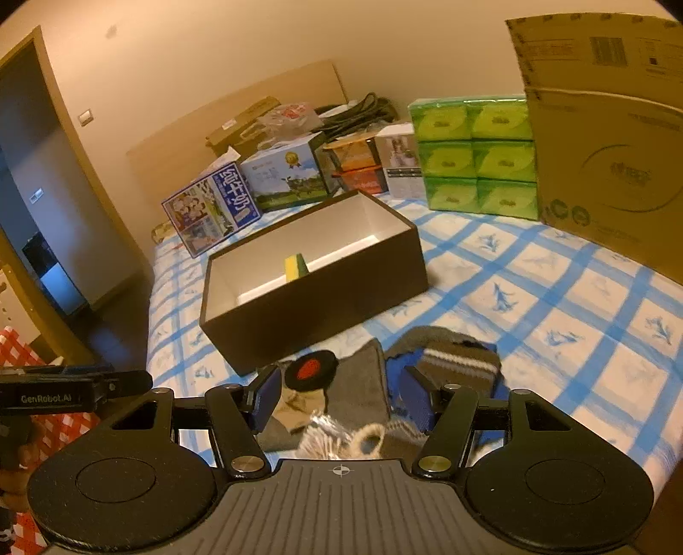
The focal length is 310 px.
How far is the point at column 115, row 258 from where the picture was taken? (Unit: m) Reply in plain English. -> The point at column 115, row 258 sits about 2.440 m away.
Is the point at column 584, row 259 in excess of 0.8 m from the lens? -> no
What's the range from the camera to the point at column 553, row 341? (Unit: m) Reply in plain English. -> I'd estimate 0.344 m.
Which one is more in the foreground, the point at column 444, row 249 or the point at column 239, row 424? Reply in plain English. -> That's the point at column 239, row 424.
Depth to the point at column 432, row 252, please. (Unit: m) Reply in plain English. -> Maybe 0.582 m.
